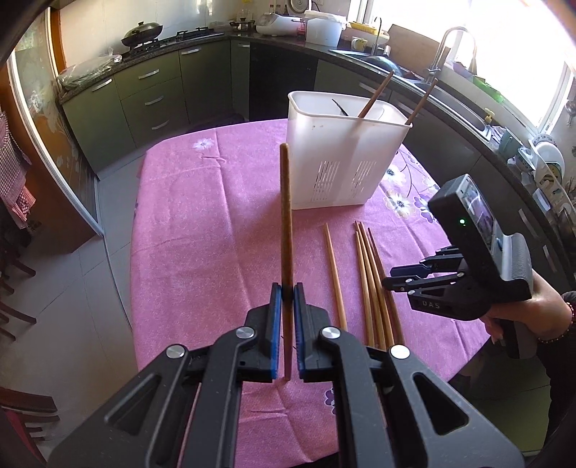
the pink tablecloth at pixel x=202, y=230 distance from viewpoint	0.291 m
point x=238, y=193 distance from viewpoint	0.331 m
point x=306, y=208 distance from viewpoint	0.326 m
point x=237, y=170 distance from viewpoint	0.359 m
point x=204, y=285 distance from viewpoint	0.252 m
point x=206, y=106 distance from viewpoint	1.489 m
